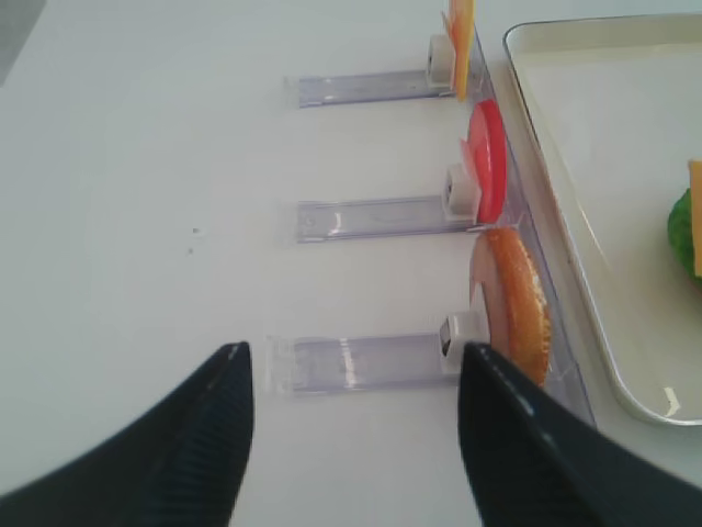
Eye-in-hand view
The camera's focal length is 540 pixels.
Looking at this photo, is the upright bun located at (516, 302) farther from the camera than pixel (202, 412)?
Yep
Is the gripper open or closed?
It is open.
For this image, determine the depth of pixel (403, 135). (Unit: millimetres) A rough figure will do. Tell me briefly.
Estimated at 449 millimeters.
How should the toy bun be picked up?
Grip it gently across its thin sides and lift it straight up out of its holder.
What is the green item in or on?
The green item is in the white tray on the right.
